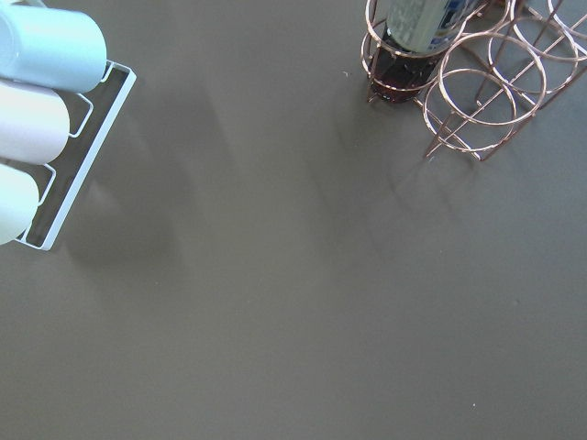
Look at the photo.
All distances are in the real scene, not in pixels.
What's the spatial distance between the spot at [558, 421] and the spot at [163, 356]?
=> About 38.6 cm, straight-line.
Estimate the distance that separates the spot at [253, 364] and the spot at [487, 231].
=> That's roughly 27.3 cm.
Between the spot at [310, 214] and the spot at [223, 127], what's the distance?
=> Around 13.9 cm.
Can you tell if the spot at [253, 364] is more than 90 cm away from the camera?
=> no
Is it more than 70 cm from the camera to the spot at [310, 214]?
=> no
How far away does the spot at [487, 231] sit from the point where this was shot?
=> Roughly 43.8 cm.
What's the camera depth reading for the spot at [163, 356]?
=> Depth: 43.3 cm.
